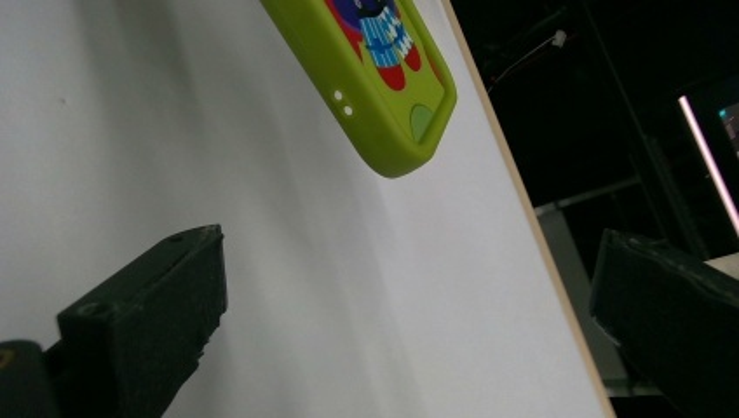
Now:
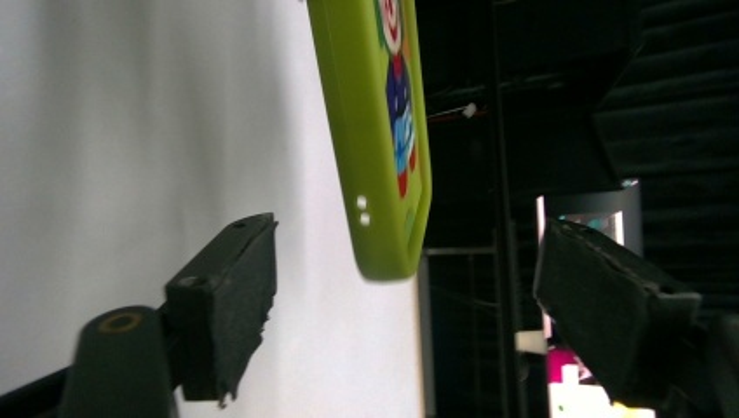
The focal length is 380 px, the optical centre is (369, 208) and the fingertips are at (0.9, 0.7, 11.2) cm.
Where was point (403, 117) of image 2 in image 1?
[379, 17]
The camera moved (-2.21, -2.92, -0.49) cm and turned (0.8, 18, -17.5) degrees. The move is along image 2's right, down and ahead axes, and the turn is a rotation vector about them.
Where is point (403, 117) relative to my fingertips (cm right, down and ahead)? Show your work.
Match in image 1: (379, 17)
Lens distortion: small
With the camera's turn undone = (379, 17) rotated by (-0.8, -18, 17.5) degrees = (317, 14)
Disparity in y = 14 - 117 = -103 px
Pixels from centre = 14 - 208 = -194 px
Depth = (focal length * move down - pixels from centre * move ahead) / disparity = (380 * (-2.92) - (-194) * (-0.49)) / (-103) = (-1109.6 - 95.06) / (-103) = -1204.66 / (-103) = 11.7 cm
Right of the camera = (x - centre x) * depth / focal length = (403 - 369) * 11.7 / 380 = 1.0 cm
Down from the camera = (y - centre y) * depth / focal length = (117 - 208) * 11.7 / 380 = -2.8 cm
From the fingertips = (right, down, depth) - fingertips = (1.0, -2.8, 11.7) - (0.9, 0.7, 11.2) = (0.1, -3.5, 0.5) cm
Between the fingers? no
